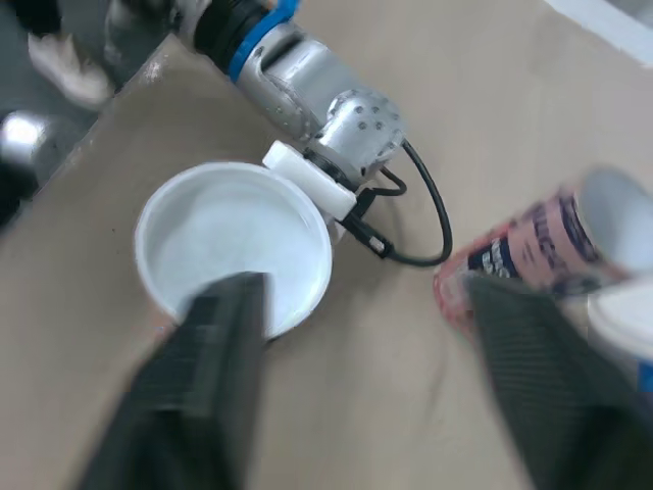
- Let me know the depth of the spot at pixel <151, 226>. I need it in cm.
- Looks like 13.8 cm.
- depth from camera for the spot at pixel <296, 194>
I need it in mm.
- It's roughly 152 mm from the lens.
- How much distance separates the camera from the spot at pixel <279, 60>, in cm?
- Maybe 25.7 cm.
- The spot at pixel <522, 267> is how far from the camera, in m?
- 0.239 m.
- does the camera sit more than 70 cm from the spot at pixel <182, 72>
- No
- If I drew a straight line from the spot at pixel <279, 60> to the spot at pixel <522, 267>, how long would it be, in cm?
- roughly 20.1 cm
